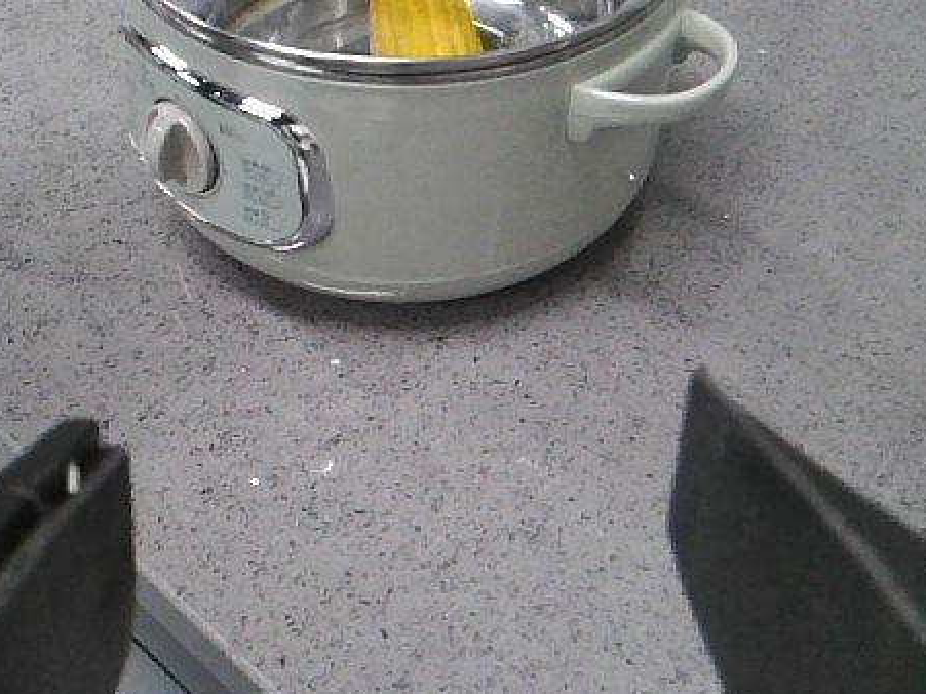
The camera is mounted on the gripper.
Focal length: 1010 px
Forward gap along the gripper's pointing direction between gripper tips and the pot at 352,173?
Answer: 25.2 centimetres
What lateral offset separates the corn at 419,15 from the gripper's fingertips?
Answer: Right 1.4 centimetres
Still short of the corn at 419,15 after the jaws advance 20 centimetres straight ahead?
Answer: Yes
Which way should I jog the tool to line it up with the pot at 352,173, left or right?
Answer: Left
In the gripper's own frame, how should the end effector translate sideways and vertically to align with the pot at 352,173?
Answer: Left 1.4 centimetres; down 4.7 centimetres
